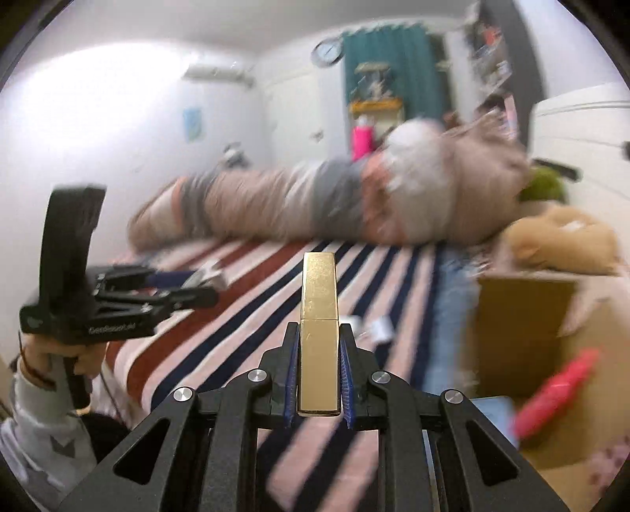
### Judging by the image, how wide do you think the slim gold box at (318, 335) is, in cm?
1.8 centimetres.

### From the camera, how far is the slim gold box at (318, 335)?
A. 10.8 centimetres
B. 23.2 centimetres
A. 10.8 centimetres

